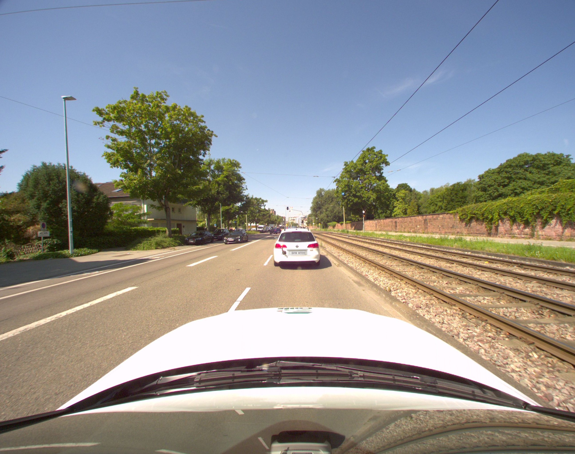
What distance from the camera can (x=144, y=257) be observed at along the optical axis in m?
13.6

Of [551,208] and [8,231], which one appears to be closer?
[551,208]

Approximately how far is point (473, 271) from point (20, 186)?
27.2m

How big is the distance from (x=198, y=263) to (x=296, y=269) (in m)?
4.34

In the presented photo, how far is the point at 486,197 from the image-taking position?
5713cm

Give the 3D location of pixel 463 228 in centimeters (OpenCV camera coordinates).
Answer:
(1460, 26, 1828)

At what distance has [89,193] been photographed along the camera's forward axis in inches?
658

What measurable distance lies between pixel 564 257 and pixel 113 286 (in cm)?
1359

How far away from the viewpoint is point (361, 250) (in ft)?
42.5

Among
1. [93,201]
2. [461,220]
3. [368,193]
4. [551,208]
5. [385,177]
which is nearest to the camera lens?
[551,208]

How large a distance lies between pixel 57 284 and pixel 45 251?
12.2 m

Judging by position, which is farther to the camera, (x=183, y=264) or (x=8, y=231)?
(x=8, y=231)

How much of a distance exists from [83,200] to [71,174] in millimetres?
2989

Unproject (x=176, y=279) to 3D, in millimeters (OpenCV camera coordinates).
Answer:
(-3330, 1554, 6247)

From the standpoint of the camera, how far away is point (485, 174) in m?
58.7

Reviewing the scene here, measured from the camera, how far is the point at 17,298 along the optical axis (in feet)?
17.2

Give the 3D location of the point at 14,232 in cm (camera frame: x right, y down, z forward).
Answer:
(-1934, 46, 1505)

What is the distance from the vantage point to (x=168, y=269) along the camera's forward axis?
7831 mm

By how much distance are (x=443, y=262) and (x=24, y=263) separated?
20892 mm

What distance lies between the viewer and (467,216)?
1775 centimetres

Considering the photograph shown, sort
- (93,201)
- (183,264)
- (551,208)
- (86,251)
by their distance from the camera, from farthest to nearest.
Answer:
(93,201), (86,251), (551,208), (183,264)

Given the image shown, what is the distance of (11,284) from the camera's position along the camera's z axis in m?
7.47

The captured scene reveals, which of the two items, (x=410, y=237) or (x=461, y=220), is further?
(x=461, y=220)
